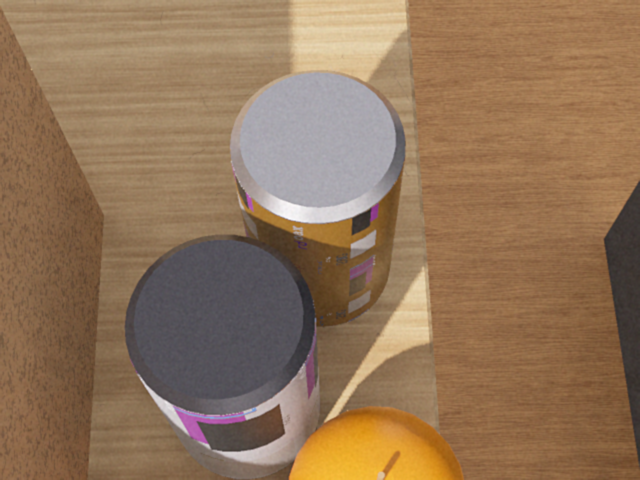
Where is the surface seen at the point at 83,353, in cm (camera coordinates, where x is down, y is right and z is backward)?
(5.1, -10.5, -43.2)

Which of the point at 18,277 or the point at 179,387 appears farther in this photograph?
the point at 18,277

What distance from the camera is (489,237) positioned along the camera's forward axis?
1.288m

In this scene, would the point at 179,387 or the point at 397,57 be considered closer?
the point at 179,387

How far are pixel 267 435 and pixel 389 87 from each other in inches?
8.75

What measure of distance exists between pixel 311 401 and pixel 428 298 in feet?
0.344

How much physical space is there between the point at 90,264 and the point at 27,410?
116 mm

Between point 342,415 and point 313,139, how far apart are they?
0.372 ft

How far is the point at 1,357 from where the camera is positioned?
32.1 centimetres

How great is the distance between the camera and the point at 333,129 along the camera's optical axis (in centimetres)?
36.2

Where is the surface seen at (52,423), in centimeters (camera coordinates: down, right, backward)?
(7.2, -10.4, -37.8)

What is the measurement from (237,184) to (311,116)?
3.8 cm

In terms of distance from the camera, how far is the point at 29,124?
14.29 inches

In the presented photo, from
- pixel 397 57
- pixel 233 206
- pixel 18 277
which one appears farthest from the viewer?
pixel 397 57

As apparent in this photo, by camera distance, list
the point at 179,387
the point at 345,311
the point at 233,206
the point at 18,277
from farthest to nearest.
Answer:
the point at 233,206
the point at 345,311
the point at 18,277
the point at 179,387

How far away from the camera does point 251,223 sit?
0.382m

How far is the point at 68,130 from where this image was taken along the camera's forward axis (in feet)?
1.656

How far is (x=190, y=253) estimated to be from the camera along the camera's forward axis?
341 millimetres

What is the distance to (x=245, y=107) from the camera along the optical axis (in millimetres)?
369

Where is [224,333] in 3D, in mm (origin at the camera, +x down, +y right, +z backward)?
(32, -32, -329)

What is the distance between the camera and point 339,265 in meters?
0.389

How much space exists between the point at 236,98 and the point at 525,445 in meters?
0.792
